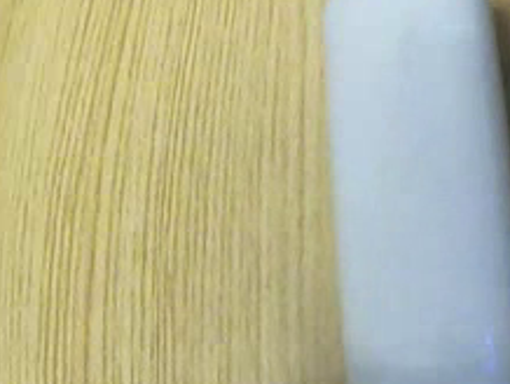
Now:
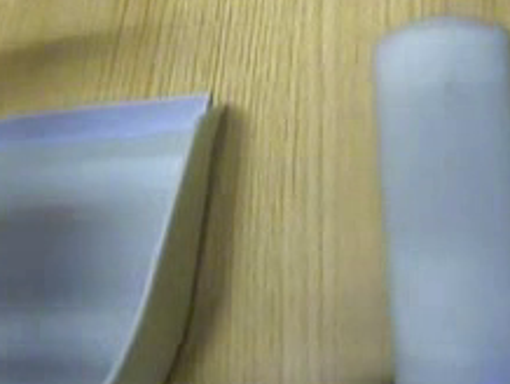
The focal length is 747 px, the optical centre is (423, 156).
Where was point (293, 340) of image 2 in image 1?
[280, 328]
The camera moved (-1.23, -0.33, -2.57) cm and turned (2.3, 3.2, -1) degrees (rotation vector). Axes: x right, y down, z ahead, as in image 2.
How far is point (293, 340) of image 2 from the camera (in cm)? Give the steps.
Match in image 1: (280, 328)
Lens distortion: too large to triangulate
Depth ~ 20.4 cm
